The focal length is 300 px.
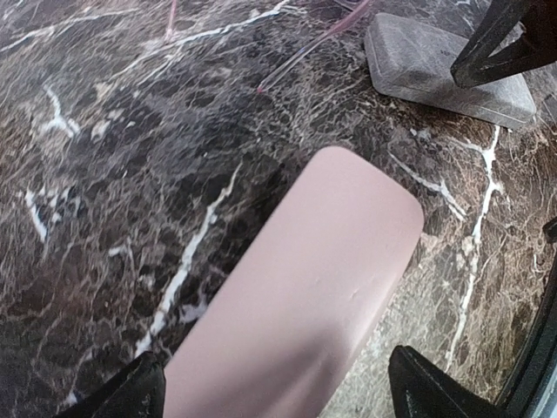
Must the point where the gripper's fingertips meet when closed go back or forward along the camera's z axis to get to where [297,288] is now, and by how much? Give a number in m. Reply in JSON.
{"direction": "forward", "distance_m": 0.030}

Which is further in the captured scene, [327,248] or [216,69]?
[216,69]

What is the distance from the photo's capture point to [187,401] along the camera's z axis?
105 millimetres

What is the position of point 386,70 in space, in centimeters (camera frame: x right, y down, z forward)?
(7.8, -9.4, 17.7)

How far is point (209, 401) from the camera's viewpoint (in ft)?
0.348

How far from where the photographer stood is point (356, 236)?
0.131m

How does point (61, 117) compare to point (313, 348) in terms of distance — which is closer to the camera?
point (313, 348)

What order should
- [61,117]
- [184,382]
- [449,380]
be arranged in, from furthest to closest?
[61,117]
[184,382]
[449,380]

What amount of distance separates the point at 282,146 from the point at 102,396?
15.6 centimetres

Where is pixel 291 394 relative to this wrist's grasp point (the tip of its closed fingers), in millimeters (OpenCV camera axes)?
(6, 24, 18)

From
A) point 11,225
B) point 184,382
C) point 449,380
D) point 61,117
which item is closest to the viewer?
point 449,380

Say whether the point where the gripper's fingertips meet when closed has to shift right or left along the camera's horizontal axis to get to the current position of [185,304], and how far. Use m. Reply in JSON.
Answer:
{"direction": "left", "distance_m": 0.047}

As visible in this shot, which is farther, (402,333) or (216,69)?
(216,69)

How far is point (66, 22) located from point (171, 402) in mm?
319

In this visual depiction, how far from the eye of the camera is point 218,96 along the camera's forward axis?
185 mm

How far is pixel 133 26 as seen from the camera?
0.201 meters

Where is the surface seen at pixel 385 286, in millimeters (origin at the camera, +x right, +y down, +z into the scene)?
(52, 34, 126)

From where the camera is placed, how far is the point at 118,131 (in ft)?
0.561

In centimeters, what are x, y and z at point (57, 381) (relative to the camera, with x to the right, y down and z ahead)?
(-12.4, 10.0, 12.3)

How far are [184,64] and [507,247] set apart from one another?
0.899 ft

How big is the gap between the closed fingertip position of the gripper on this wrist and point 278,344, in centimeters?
2.4

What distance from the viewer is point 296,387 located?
0.112 metres

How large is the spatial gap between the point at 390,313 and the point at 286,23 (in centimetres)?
22.8

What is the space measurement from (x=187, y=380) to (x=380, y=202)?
11.8 centimetres

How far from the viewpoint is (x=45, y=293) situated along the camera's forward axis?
13.7 centimetres

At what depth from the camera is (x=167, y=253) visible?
153 mm

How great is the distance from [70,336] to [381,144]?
22.6 centimetres
